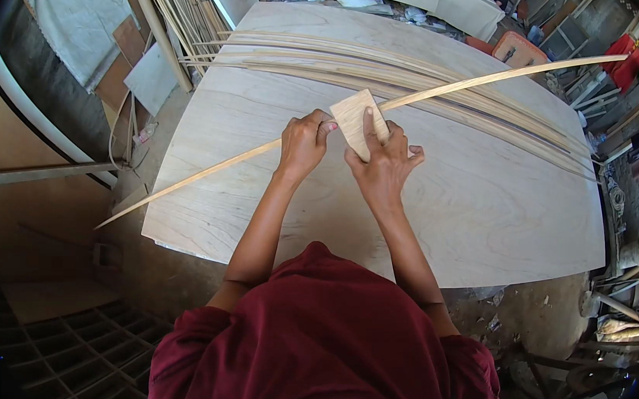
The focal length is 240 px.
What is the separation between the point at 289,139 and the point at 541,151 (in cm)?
117.5

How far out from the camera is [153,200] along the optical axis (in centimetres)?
58.5

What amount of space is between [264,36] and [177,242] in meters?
0.852

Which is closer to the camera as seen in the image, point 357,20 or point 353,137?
point 353,137

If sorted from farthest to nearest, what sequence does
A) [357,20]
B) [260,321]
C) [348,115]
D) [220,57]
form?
[357,20], [220,57], [348,115], [260,321]

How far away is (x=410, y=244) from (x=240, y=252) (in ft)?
0.838

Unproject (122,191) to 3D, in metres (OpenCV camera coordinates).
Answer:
(-1.490, -0.035, 1.332)

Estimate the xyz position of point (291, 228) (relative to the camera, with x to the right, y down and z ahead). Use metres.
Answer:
(-0.073, 0.075, 0.607)

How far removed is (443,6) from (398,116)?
169.6 centimetres

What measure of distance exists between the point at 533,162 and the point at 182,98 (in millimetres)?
2303

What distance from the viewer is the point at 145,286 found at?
1.160m

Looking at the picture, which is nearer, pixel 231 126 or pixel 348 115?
pixel 348 115

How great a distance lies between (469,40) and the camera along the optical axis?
4.679 feet

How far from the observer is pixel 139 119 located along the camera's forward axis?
1.375m

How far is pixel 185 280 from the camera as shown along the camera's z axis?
121.0cm

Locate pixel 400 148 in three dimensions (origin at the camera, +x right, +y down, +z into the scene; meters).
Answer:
(0.111, -0.069, 0.309)

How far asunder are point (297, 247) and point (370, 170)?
1.103 feet

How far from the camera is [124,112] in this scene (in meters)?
1.258

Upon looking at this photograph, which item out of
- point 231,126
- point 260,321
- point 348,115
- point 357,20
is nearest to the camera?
point 260,321

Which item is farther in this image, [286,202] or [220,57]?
[220,57]

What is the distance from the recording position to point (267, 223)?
0.345m

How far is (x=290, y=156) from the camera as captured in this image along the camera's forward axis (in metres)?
0.335

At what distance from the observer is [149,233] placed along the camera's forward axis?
1.843 ft
